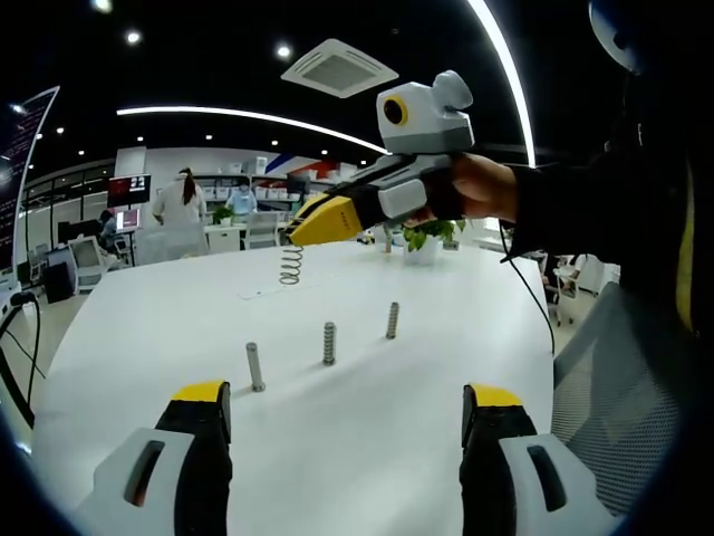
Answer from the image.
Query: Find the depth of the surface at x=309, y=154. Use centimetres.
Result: 573.0 cm.
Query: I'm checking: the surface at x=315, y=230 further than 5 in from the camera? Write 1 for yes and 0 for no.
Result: 1
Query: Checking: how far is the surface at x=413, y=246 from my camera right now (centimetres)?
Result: 87.0 cm.
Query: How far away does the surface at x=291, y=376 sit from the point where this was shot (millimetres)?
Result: 259 mm.
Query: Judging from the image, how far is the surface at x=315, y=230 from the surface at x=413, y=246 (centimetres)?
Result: 76.4 cm.
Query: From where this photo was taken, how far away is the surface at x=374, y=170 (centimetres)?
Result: 19.7 cm.
